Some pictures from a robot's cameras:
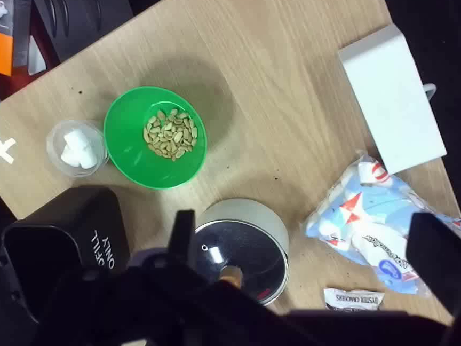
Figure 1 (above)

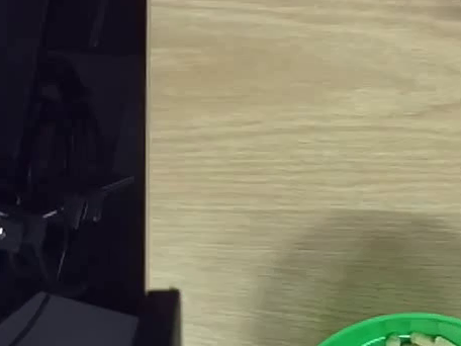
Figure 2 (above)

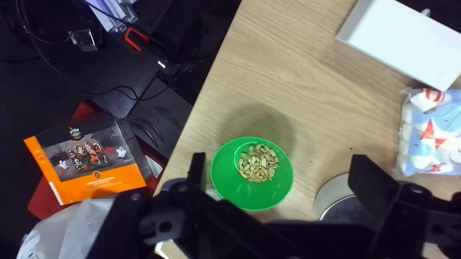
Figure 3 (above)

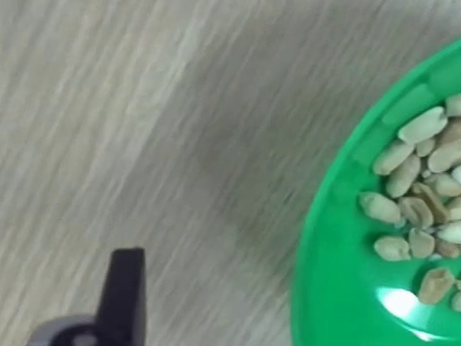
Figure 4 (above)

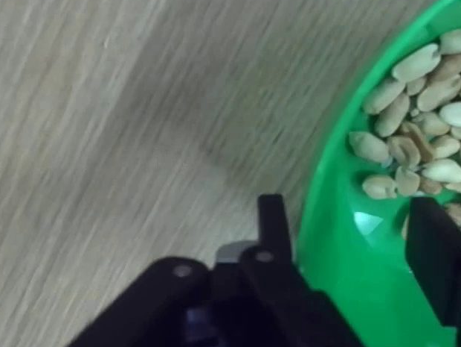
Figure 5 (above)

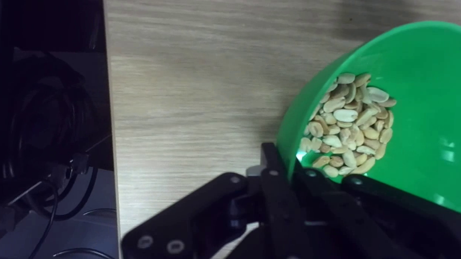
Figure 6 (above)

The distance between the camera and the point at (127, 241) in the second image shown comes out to 0.575m.
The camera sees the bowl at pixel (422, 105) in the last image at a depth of 0.195m.
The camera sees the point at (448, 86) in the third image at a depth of 0.402m.
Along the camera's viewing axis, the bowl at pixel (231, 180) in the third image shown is 0.550m out.
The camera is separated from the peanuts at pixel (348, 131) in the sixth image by 0.199m.
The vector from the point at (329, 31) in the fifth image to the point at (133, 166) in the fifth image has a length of 0.078m.
